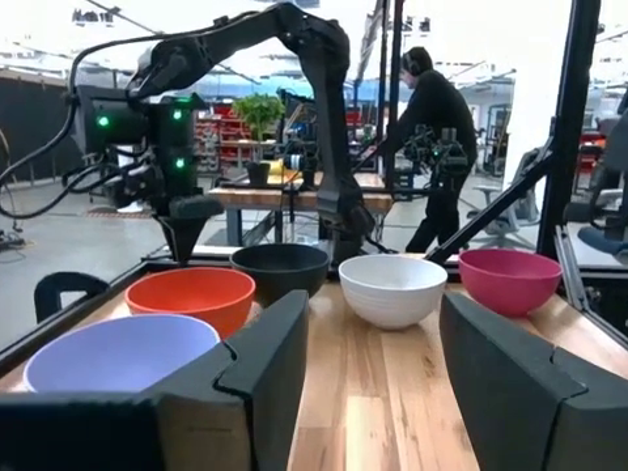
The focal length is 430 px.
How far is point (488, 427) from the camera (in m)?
0.081
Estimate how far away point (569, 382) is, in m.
0.063
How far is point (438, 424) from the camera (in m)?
0.399
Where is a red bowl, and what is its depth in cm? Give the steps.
Location: (501, 279)
Opposite edges: (461, 275), (555, 291)
Size in pixels = √((555 − 461)² + (291 − 275)²) = 95 px
Real size ≈ 13.4 cm
Depth = focal length × real size / size in pixels = 430 × 13.4 / 95 = 60.7 cm
